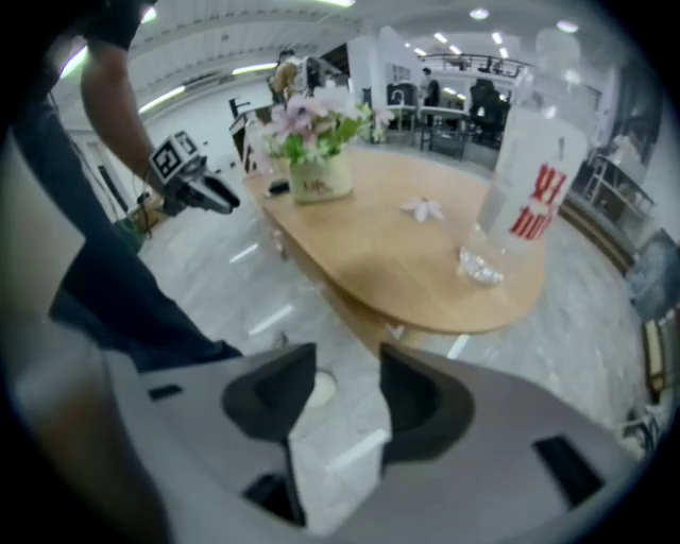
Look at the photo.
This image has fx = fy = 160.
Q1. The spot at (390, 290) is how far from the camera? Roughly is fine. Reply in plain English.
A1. Close to 151 mm.

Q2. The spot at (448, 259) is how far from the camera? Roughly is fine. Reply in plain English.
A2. Close to 164 mm.

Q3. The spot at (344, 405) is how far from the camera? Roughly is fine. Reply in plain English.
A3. Close to 419 mm.

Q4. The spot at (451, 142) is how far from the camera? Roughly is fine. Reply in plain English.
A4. Close to 2002 mm.

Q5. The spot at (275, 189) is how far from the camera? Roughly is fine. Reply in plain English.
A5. Close to 347 mm.

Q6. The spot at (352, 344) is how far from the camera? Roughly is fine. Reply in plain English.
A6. Close to 550 mm.

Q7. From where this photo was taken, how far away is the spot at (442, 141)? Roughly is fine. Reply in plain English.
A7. About 2112 mm from the camera.

